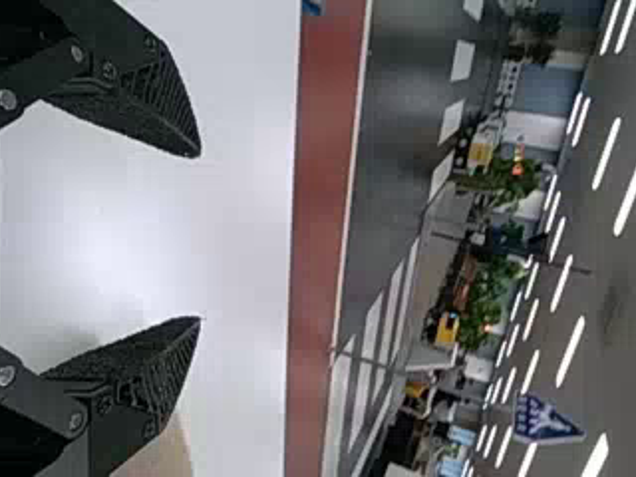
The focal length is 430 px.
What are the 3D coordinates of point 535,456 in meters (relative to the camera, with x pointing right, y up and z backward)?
(3.481, -3.491, -6.556)

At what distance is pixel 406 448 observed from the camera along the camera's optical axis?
841.6 centimetres

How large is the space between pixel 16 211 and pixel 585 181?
10018 mm

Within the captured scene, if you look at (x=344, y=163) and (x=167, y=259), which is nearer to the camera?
(x=167, y=259)

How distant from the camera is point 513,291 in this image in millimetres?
11052

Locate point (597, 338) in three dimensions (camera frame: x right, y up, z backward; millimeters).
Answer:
(3768, -1359, -5456)

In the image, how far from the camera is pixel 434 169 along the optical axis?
6524 millimetres

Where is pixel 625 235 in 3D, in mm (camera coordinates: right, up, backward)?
(4089, 39, -5343)

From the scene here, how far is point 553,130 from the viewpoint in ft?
37.63

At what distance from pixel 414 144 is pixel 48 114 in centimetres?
489.5

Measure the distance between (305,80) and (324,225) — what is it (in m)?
1.05

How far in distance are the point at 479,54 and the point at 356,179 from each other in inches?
238.86

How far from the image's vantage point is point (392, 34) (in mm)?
3313

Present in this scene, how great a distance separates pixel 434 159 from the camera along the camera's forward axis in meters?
6.34

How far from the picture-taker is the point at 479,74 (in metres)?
8.46

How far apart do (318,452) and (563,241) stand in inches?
286.88

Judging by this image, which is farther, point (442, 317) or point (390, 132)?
point (442, 317)

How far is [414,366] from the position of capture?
23.692ft

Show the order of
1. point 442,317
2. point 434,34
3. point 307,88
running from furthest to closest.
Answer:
1. point 442,317
2. point 434,34
3. point 307,88

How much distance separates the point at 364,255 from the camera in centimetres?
406.1

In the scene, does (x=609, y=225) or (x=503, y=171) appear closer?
(x=609, y=225)

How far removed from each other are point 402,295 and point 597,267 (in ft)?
9.98

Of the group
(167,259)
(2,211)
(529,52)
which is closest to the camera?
(2,211)
